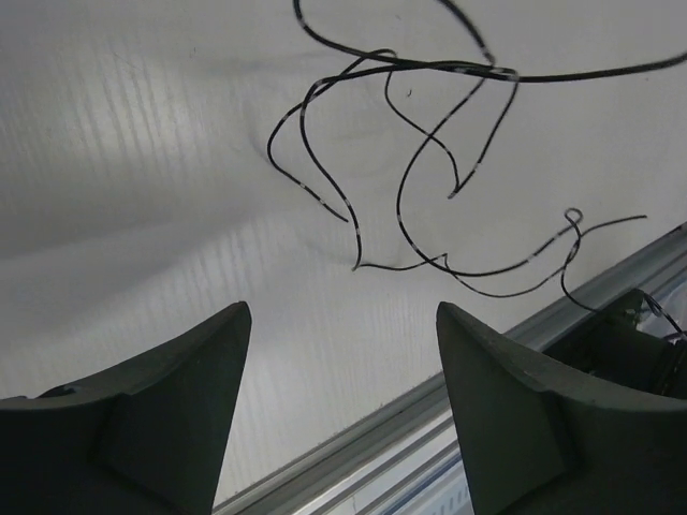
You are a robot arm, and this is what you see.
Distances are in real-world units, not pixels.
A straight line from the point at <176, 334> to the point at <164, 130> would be 8.4 centimeters long.
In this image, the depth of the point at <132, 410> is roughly 7.2 centimeters.
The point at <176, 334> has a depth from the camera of 18.0 centimeters.
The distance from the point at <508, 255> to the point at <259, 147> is 21.5 centimeters.
